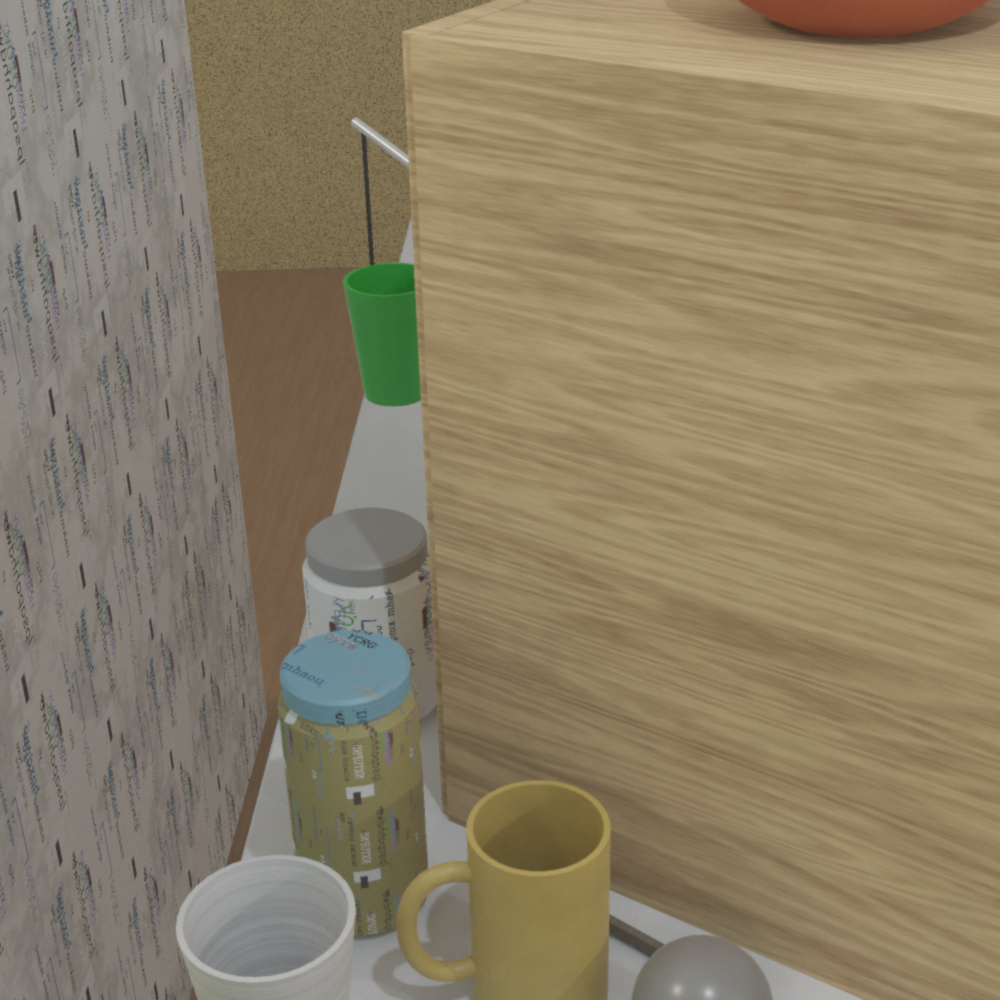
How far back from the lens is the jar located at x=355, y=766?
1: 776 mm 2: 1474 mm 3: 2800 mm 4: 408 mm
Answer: 1
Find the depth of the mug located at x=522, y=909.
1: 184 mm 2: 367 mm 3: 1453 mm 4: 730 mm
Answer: 4
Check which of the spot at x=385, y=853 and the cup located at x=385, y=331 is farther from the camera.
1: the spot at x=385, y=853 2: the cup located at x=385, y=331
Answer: 2
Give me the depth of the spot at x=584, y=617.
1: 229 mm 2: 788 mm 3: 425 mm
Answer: 2
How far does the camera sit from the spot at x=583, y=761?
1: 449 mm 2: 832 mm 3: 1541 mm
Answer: 2
